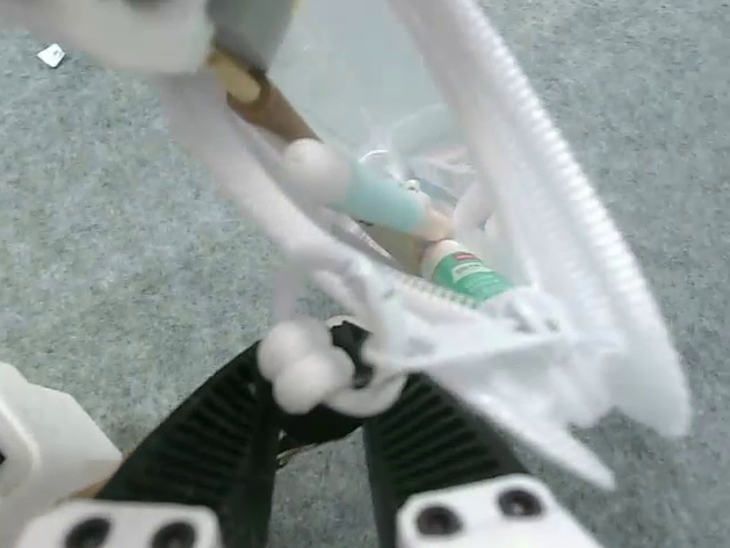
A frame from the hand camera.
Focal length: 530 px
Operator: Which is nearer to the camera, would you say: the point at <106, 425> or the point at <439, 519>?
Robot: The point at <439, 519>.
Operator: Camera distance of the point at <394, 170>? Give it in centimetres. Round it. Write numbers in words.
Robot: Thirty centimetres.
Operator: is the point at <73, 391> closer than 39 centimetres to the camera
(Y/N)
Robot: Y.
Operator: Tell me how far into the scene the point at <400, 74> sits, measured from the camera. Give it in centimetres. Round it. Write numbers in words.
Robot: Thirty-two centimetres.
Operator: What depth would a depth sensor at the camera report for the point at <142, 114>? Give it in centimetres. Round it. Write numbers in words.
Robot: Thirty centimetres.
